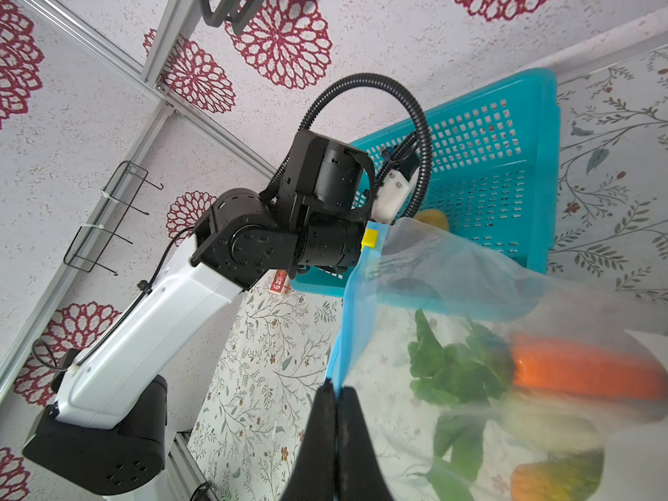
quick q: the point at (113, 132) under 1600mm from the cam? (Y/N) Y
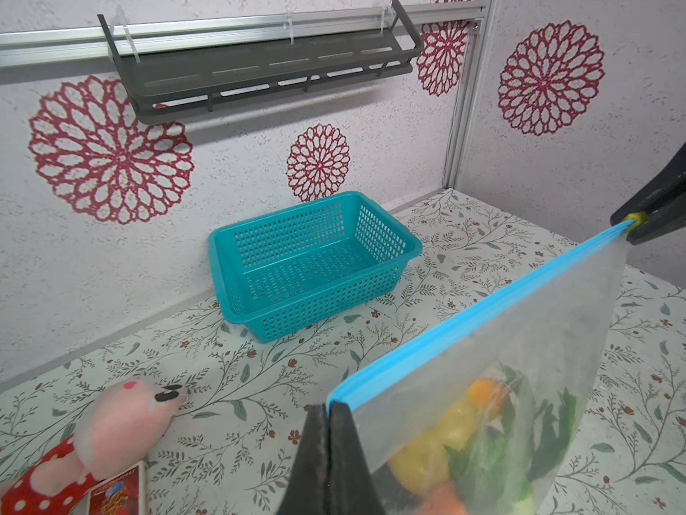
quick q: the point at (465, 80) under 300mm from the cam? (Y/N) N
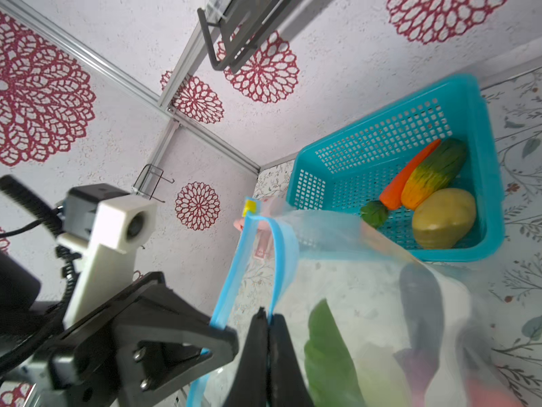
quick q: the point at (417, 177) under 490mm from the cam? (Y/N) Y
